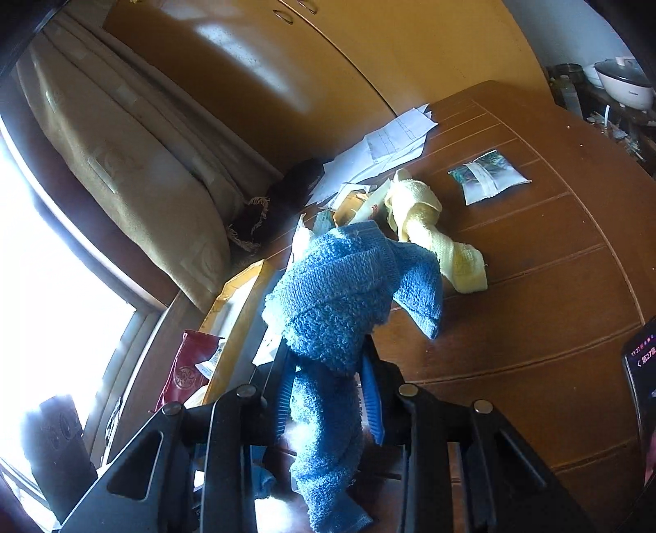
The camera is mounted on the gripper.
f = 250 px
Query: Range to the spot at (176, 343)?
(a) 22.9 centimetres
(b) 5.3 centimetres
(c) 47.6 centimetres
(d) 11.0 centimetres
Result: (c) 47.6 centimetres
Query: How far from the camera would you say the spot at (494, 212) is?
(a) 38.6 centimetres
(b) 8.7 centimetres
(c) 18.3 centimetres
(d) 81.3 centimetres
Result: (c) 18.3 centimetres
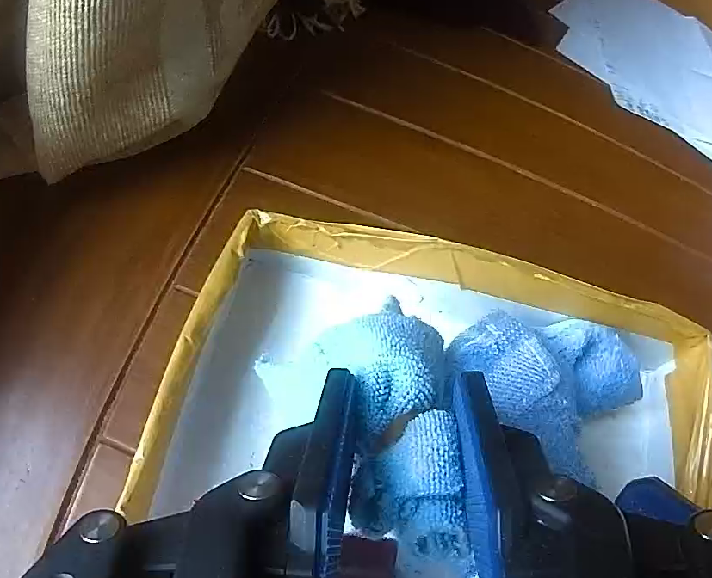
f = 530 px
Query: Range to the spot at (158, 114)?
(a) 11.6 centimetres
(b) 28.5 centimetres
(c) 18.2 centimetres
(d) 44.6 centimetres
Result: (c) 18.2 centimetres
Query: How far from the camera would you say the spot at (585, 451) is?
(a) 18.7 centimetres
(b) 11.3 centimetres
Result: (a) 18.7 centimetres
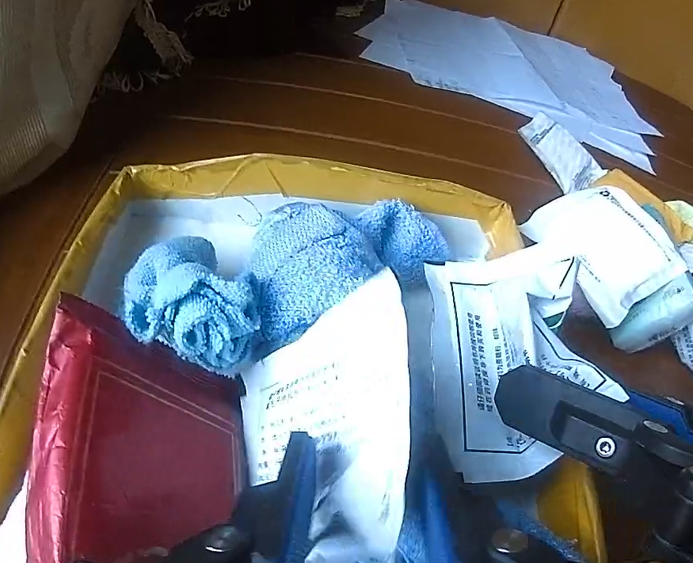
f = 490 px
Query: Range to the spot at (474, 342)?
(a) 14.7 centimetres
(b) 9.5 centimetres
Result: (a) 14.7 centimetres
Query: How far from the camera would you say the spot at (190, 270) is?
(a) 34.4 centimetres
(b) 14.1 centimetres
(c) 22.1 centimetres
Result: (b) 14.1 centimetres
